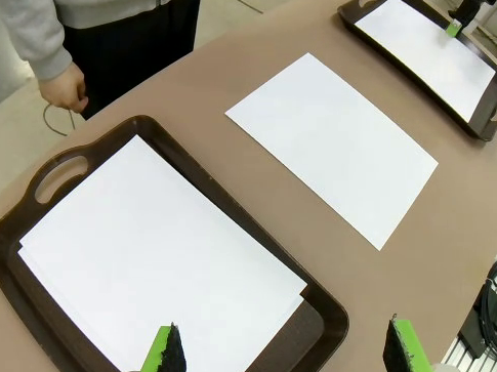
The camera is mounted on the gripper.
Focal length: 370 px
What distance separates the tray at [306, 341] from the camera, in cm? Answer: 43.0 centimetres
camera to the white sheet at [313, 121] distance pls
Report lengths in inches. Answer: 21.8 inches
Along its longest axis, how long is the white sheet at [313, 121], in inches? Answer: 11.6 inches
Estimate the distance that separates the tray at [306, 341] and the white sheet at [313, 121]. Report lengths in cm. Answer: 32.2 centimetres
